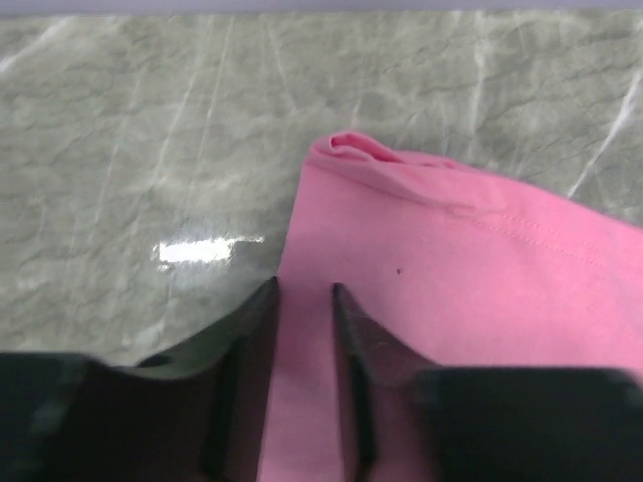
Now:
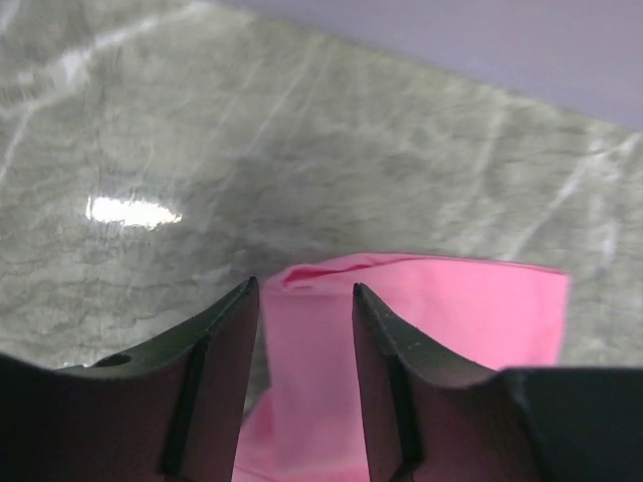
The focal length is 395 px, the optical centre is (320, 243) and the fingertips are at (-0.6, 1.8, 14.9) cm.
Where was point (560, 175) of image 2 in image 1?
[603, 103]
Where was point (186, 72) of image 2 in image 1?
[61, 107]
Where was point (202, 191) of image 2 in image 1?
[110, 240]
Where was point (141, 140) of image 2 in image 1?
[28, 198]
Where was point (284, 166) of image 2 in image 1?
[202, 187]
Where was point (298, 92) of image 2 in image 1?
[200, 92]
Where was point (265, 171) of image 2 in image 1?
[180, 199]
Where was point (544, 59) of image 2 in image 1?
out of view
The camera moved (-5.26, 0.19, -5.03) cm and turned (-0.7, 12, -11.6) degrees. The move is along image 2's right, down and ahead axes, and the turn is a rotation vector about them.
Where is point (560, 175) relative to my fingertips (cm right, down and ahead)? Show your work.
In image 1: (603, 103)
Lens distortion: small
Corrected for the turn = (603, 103) rotated by (0.7, -12, 11.6) degrees = (513, 160)
Disparity in x = 513 - 560 = -47 px
Pixels from centre = 513 - 320 = 193 px
Depth = (focal length * move right - pixels from centre * move ahead) / disparity = (395 * (-5.26) - 193 * (-5.03)) / (-47) = (-2077.7 - (-970.79)) / (-47) = -1106.91 / (-47) = 23.6 cm
Right of the camera ~ 14.5 cm
Down from the camera ~ -4.1 cm
Offset = (right, down, depth) - fingertips = (14.5, -4.1, 23.6) - (-0.6, 1.8, 14.9) = (15.1, -5.9, 8.7) cm
Is that point where the fingertips would close? no
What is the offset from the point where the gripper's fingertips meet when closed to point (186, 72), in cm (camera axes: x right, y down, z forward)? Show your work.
In image 1: (61, 107)
Lens distortion: small
Corrected for the turn = (61, 107) rotated by (0.7, -12, 11.6) degrees = (-37, 9)
Disparity in x = -37 - 186 = -223 px
Pixels from centre = -37 - 320 = -357 px
Depth = (focal length * move right - pixels from centre * move ahead) / disparity = (395 * (-5.26) - (-357) * (-5.03)) / (-223) = (-2077.7 - 1795.71) / (-223) = -3873.41 / (-223) = 17.4 cm
Right of the camera = (x - centre x) * depth / focal length = (186 - 320) * 17.4 / 395 = -5.9 cm
Down from the camera = (y - centre y) * depth / focal length = (72 - 243) * 17.4 / 395 = -7.5 cm
Offset = (right, down, depth) - fingertips = (-5.9, -7.5, 17.4) - (-0.6, 1.8, 14.9) = (-5.3, -9.3, 2.5) cm
Is that point where the fingertips would close? no
